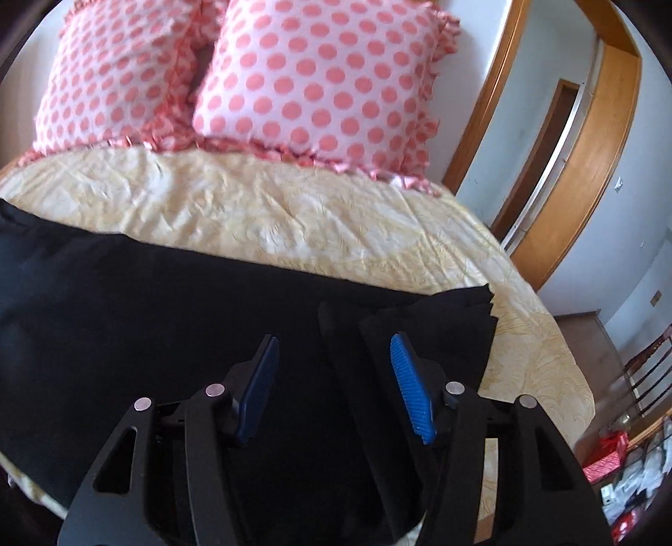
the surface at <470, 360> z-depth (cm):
16.0
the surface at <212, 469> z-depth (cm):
4.1
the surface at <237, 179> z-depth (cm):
27.4
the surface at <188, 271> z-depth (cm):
15.0
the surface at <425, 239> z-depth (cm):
28.3
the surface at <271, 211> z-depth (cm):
23.8
